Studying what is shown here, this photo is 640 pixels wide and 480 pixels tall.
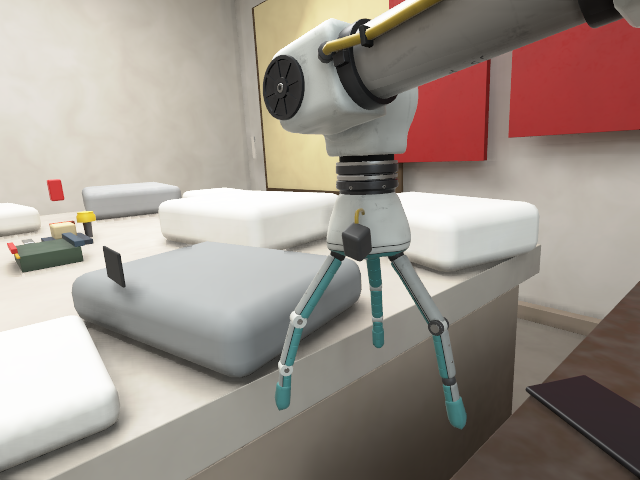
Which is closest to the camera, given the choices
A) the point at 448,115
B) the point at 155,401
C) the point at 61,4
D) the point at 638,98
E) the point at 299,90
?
the point at 299,90

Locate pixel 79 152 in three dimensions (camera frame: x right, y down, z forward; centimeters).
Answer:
(-213.7, -77.8, 353.6)

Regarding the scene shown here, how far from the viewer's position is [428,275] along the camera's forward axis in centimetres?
86.1

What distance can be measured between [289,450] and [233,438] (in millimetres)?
103

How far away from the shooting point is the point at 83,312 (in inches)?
26.07

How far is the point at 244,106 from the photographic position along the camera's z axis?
4533 mm

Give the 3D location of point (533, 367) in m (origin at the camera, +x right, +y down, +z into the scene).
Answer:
(1.038, 0.620, 1.934)

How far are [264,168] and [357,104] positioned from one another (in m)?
4.284

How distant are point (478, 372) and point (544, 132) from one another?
5.597 ft

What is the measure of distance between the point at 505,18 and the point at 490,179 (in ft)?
8.477

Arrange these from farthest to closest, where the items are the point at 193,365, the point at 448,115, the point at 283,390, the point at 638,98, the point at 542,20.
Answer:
the point at 448,115 > the point at 638,98 > the point at 193,365 > the point at 283,390 > the point at 542,20

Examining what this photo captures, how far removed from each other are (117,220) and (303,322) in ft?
6.066

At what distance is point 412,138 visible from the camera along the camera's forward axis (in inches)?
107.68

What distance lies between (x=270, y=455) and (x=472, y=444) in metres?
0.627

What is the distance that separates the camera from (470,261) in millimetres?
864

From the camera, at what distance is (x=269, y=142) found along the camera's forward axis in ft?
13.344

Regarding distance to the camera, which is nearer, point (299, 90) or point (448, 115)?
point (299, 90)

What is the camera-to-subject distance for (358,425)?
2.104ft

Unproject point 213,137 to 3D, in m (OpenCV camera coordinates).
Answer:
(-1.164, -1.120, 4.350)

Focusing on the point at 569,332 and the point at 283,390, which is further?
the point at 569,332

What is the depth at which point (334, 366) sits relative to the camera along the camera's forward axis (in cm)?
58.6

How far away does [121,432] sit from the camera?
41.0 centimetres

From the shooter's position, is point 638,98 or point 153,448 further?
point 638,98
